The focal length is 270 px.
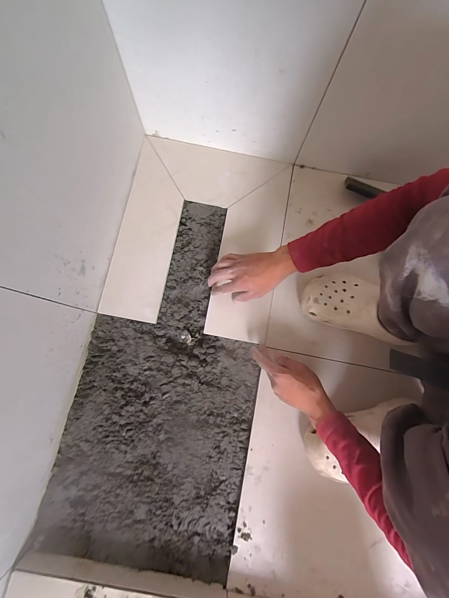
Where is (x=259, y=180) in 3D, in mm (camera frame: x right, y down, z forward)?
(82, -275, 624)

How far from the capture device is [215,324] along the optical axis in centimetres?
55.9

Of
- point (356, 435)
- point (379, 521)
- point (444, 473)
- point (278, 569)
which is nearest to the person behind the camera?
point (444, 473)

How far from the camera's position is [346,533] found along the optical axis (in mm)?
503

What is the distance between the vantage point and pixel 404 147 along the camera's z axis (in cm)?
54.2

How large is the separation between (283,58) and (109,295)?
52.0cm

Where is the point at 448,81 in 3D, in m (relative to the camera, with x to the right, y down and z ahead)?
(0.357, -0.346, 0.428)

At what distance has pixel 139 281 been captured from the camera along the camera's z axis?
0.57 meters

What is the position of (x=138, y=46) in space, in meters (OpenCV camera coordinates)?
(-0.136, -0.399, 0.425)

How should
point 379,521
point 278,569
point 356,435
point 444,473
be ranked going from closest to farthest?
point 444,473, point 379,521, point 356,435, point 278,569

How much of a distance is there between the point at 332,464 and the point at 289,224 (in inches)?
18.80

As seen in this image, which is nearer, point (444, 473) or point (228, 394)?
point (444, 473)

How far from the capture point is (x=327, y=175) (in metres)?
0.63

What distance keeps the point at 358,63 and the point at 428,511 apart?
57.8cm

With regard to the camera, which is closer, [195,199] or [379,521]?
[379,521]

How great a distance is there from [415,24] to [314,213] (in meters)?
0.31

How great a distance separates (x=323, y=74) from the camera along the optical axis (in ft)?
1.47

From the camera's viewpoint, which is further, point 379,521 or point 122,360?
point 122,360

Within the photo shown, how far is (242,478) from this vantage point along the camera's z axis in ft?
1.70

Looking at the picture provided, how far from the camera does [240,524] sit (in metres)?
0.49

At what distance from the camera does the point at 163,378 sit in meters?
0.55

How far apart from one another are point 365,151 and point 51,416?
0.80m

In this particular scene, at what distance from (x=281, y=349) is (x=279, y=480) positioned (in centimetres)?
24.3
